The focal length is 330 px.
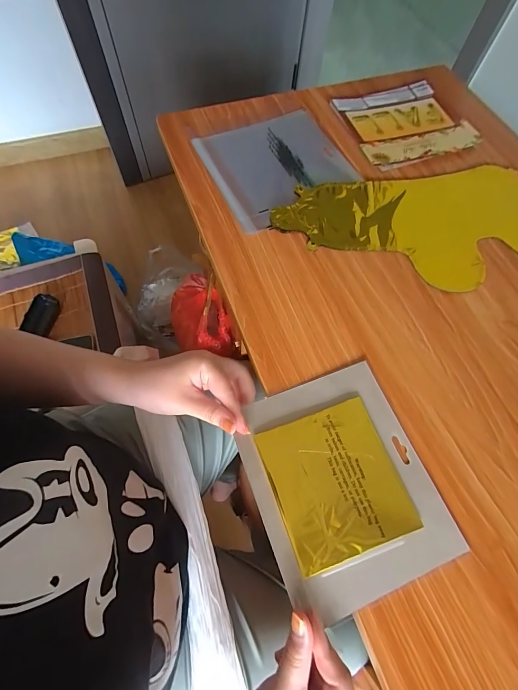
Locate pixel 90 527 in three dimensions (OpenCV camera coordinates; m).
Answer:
(-0.125, 0.136, 0.243)

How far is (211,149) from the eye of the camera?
1.660ft

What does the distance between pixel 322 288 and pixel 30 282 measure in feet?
2.304

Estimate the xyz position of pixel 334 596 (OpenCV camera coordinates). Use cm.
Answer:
(6.3, 20.9, 27.2)

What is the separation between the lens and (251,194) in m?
0.551

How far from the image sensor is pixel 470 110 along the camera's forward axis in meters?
0.561

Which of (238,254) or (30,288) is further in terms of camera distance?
(30,288)

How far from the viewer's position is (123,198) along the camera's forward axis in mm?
1612

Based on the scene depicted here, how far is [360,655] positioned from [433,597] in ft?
0.986

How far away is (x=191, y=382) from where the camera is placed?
317 millimetres

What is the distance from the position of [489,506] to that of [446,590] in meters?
0.087

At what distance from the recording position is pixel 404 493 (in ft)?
1.006

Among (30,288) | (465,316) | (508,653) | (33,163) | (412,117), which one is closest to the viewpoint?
(508,653)

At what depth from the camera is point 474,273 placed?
412mm

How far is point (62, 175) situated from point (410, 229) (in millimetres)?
1713

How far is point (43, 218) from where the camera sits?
1625 mm

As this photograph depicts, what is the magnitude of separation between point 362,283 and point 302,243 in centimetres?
9.2

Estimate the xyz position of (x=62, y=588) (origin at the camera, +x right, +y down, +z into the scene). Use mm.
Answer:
(-125, 155, 208)

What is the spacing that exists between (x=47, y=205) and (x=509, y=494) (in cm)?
198.3

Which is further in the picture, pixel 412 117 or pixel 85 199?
pixel 85 199

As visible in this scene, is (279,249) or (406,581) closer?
(406,581)

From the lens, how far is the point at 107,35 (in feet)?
3.646

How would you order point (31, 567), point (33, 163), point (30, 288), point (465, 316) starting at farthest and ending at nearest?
point (33, 163) → point (30, 288) → point (465, 316) → point (31, 567)
